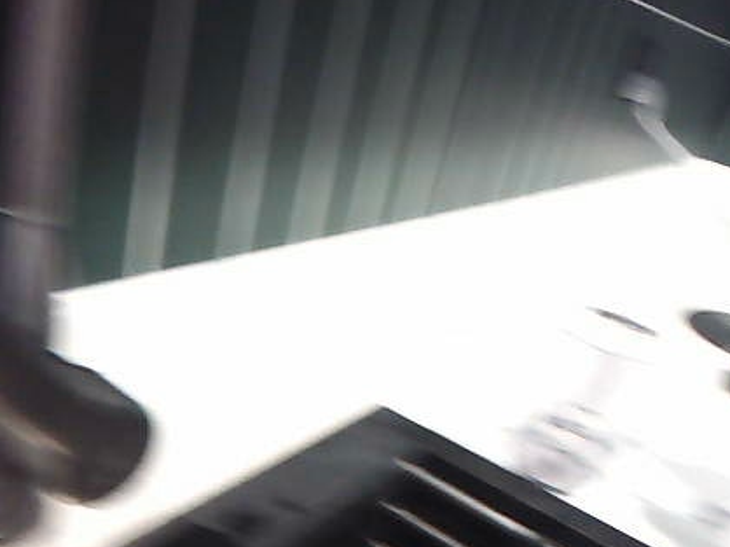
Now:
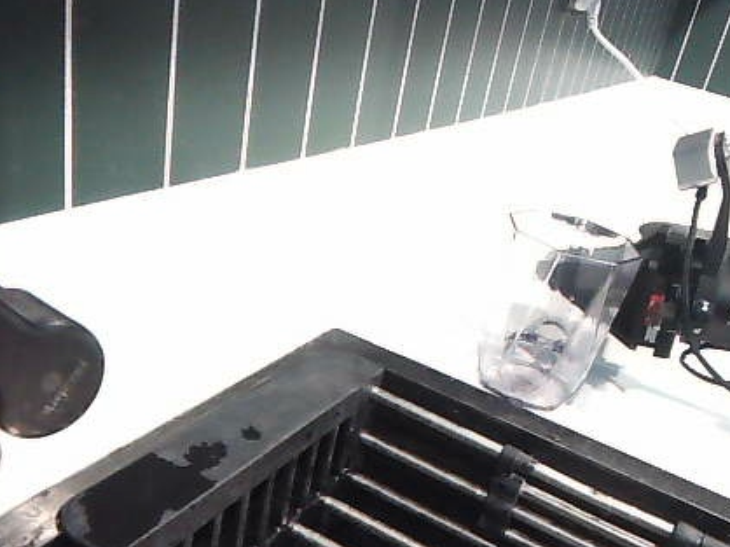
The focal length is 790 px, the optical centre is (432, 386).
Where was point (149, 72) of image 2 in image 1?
[216, 159]
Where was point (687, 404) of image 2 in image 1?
[707, 495]
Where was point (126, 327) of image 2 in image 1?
[175, 391]
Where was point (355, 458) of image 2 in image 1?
[382, 529]
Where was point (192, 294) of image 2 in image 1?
[238, 360]
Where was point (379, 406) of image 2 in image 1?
[412, 482]
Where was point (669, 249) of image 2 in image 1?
moved
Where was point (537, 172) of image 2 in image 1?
[575, 249]
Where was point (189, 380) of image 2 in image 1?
[229, 445]
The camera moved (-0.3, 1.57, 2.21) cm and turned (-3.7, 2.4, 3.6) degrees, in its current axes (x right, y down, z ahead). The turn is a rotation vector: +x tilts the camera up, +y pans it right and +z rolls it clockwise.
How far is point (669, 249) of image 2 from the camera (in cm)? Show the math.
Match in image 1: it moved, so can't triangulate
Depth by eye ≈ 49.3 cm
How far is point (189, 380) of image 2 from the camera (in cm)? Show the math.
Match in image 1: (229, 445)
Lens distortion: small
Without the rotation = (229, 445) rotated by (3.7, -2.4, -3.6) degrees = (197, 408)
Parallax in y = 408 − 380 = 28 px
Pixels from centre = 408 − 386 = 22 px
Depth = (focal length × move down − pixels from centre × move ahead) / parallax = (790 × 1.57 − 22 × 2.21) / 28 = (1240.3 − 48.62) / 28 = 1191.68 / 28 = 42.6 cm
